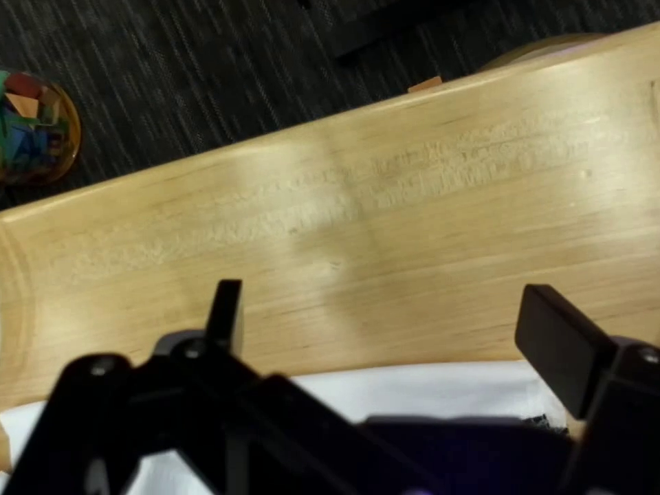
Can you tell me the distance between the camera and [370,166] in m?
0.261

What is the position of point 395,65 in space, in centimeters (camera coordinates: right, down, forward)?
(14.8, -41.6, 116.8)

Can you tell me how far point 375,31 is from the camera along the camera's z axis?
3.733ft

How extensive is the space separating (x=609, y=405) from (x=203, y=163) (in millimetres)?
225

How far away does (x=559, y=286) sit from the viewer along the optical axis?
0.852ft

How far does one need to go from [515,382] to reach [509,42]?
1052 mm

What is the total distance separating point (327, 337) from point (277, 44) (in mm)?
1077

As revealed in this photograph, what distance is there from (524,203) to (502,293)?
4.6 cm

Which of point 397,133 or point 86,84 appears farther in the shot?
point 86,84

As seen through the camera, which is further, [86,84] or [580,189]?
[86,84]

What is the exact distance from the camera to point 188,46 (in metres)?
1.227

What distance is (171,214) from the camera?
27.6 centimetres

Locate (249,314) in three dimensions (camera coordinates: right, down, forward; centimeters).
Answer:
(-4.5, 3.7, 27.9)

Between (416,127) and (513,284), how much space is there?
93 millimetres

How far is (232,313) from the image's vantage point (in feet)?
0.432

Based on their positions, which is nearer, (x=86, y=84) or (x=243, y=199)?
(x=243, y=199)

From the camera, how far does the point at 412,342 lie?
0.889ft

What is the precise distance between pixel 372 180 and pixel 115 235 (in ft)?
0.487

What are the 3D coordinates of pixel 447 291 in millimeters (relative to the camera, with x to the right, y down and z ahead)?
(60, 23, 266)

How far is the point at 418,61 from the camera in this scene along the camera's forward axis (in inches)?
45.65

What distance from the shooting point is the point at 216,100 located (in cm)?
123.8
